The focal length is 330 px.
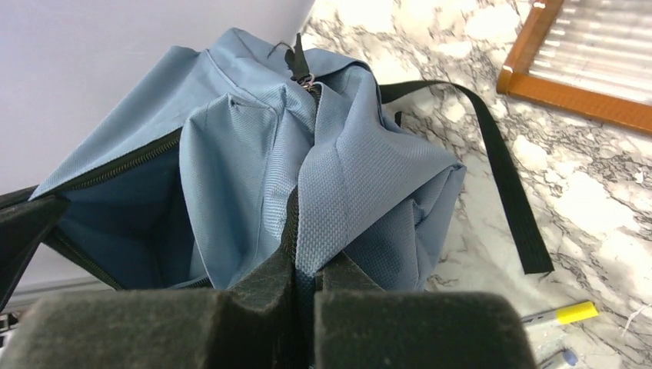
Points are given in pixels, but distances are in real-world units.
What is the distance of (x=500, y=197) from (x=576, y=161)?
0.239 ft

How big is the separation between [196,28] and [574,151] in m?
0.501

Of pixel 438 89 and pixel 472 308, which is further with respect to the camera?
pixel 438 89

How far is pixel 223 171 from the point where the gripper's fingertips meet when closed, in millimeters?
79

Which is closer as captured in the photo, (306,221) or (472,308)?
(472,308)

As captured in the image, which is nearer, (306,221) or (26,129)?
(306,221)

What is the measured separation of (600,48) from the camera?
0.964ft

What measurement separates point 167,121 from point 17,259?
10.9 cm

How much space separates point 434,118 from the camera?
391 millimetres

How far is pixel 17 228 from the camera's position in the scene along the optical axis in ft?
0.560

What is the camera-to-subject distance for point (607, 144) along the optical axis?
289 millimetres

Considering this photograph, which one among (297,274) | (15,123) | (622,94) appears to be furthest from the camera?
(15,123)

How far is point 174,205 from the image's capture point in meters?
0.246

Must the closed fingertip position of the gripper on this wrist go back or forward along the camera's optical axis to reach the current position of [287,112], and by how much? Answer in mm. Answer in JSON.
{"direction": "forward", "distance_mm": 30}

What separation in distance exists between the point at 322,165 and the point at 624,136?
30.3cm

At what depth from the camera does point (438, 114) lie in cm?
38.8

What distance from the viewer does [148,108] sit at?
0.740 ft

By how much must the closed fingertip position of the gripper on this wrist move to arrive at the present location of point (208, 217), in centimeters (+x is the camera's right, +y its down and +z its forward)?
(-6.2, -0.1, 4.0)

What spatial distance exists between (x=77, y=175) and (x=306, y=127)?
0.133 m

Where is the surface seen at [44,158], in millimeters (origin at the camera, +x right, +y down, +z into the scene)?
(-410, -40, 476)

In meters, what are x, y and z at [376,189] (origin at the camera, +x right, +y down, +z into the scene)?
(0.018, 0.001, 0.125)

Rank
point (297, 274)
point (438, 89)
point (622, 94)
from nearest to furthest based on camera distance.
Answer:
point (297, 274)
point (622, 94)
point (438, 89)

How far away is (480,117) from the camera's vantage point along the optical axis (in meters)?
0.356

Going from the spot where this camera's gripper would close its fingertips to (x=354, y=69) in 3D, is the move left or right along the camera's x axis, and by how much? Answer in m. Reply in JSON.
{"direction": "right", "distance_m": 0.022}

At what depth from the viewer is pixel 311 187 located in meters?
0.116

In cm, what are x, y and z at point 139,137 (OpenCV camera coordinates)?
(-11.2, -2.9, 19.8)

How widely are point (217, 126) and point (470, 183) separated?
279 mm
